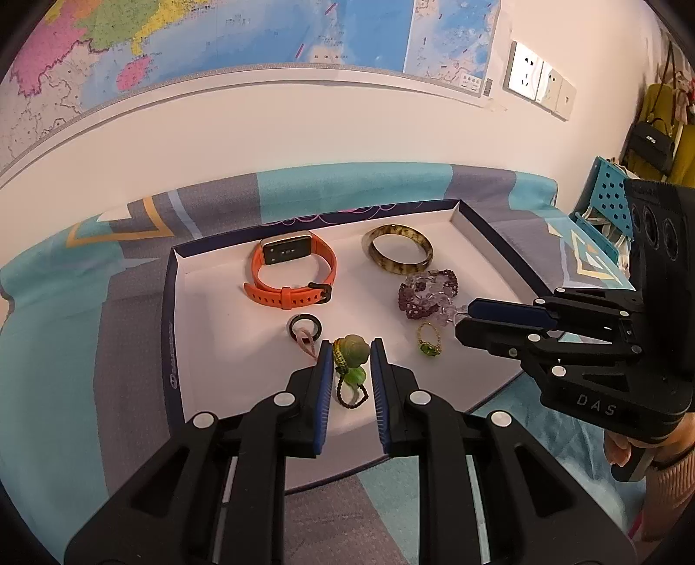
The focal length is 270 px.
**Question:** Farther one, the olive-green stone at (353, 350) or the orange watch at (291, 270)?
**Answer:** The orange watch is further away.

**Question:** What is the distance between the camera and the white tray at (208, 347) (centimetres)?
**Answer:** 15.8 centimetres, roughly.

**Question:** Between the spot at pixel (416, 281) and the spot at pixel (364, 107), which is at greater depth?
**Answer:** I'd go with the spot at pixel (364, 107).

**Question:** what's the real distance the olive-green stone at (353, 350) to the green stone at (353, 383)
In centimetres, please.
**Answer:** Best guess: 4.2 centimetres.

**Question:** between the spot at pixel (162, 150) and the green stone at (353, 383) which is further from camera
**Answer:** The spot at pixel (162, 150) sits farther back.

